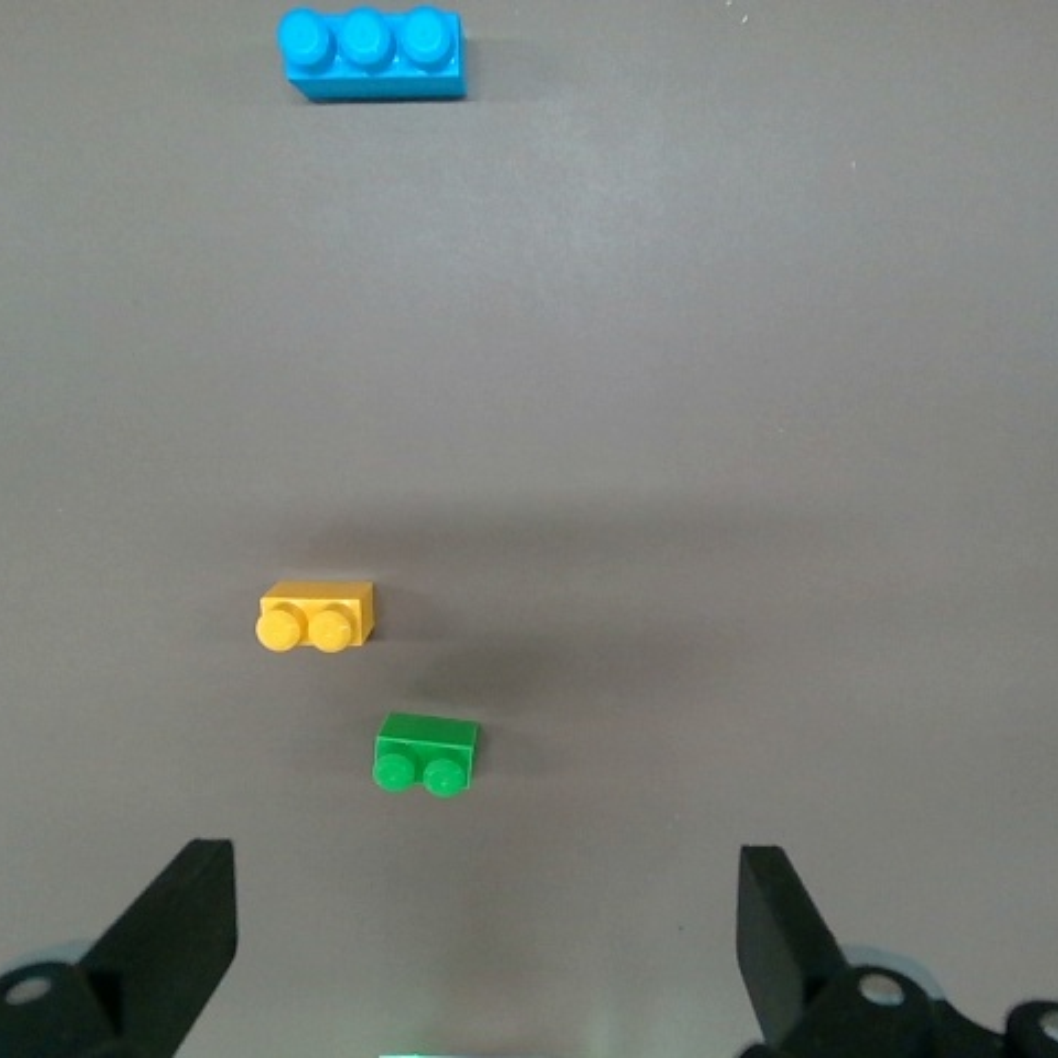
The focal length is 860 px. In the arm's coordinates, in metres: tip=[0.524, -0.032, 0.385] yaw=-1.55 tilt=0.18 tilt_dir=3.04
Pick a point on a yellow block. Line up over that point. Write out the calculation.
Yellow block: pixel (325, 616)
Going straight down, the gripper lands at: (541, 475)
Offset right in the picture ≈ -0.130 m
Offset up in the picture ≈ -0.073 m
Picture right, in the arm's axes = (cos(yaw), sin(yaw)) = (cos(-1.55), sin(-1.55)) = (0.021, -1.000)
Picture up, in the arm's axes = (-sin(yaw), cos(yaw)) = (1.000, 0.021)
Move = offset right × picture right + offset up × picture up = -0.130 × (0.021, -1.000) + (-0.073) × (1.000, 0.021) = (-0.076, 0.128) m
Goal = tip + move = (0.524, -0.032) + (-0.076, 0.128) = (0.448, 0.096) m
Length of the move = √((-0.076)² + 0.128²) = 0.149 m
Already lined up (within 0.02 m)? 0.149 ≥ 0.02, so no
